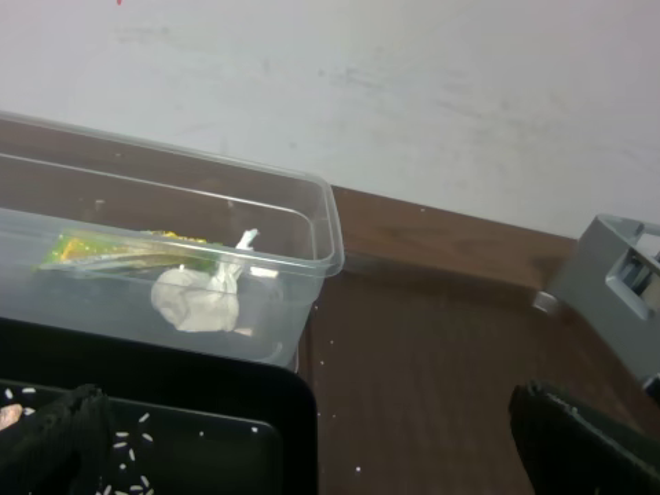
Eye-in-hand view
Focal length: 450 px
**Question:** What's the spacing between the jaw tips and the black tray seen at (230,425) in centimetres? A rough figure will do.
**Answer:** Roughly 20 cm.

**Question:** How far is the white tissue beyond where the jaws currently end, along the gripper axis in centimetres? A rough figure will do.
**Answer:** Roughly 15 cm.

**Question:** So is the white tissue left of the fingers, or right of them?
**Answer:** Left.

